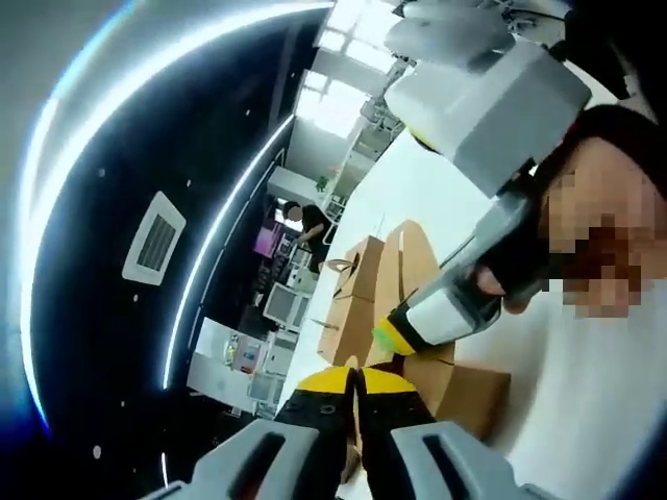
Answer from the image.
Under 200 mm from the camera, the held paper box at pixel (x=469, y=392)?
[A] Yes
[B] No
[A] Yes
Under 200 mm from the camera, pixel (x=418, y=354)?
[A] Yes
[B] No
[A] Yes
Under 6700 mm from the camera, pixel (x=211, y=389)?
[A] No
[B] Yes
[B] Yes
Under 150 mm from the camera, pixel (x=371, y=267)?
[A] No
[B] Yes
[A] No
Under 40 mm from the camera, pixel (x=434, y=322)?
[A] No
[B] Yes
[A] No
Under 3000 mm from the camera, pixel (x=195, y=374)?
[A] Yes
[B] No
[B] No
